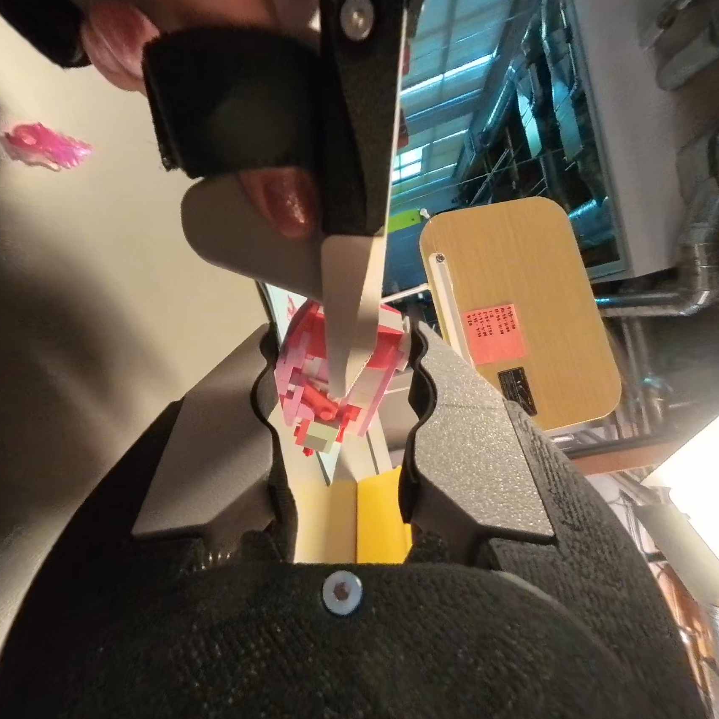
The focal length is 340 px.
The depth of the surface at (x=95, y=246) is 12.2cm.
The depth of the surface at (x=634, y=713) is 4.1cm.
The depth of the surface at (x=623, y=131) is 247.7cm.
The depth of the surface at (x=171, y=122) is 7.2cm.
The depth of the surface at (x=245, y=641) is 4.5cm.
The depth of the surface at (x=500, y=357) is 49.6cm.
